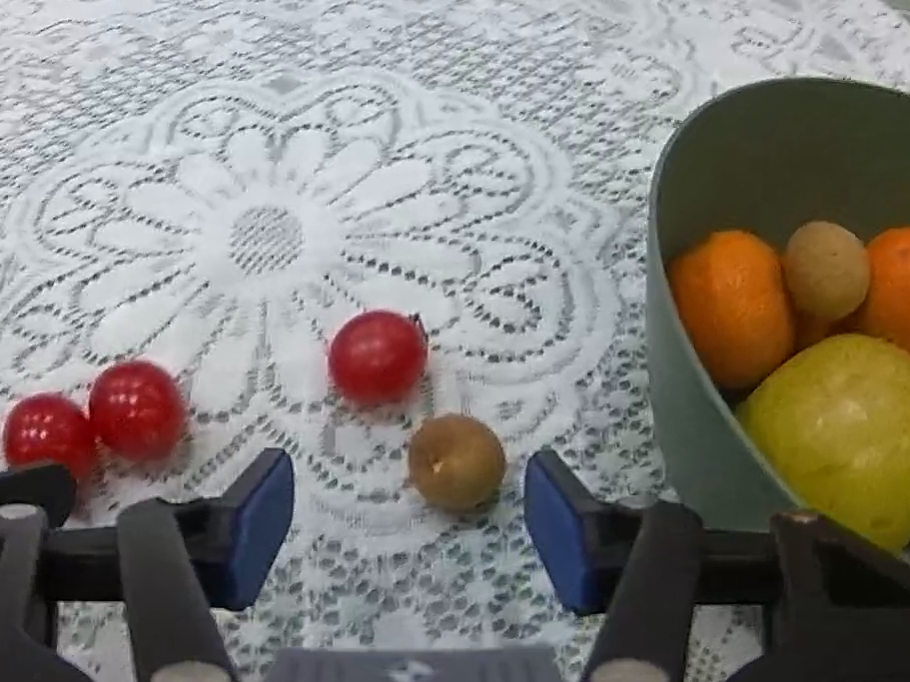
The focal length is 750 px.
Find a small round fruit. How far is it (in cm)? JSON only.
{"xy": [454, 456], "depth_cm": 19.6}
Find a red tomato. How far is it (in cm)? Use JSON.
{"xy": [137, 407], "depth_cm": 20.5}
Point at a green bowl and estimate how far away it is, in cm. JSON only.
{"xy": [770, 159], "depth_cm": 22.5}
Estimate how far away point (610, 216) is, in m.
0.290
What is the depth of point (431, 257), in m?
0.278
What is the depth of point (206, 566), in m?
0.091
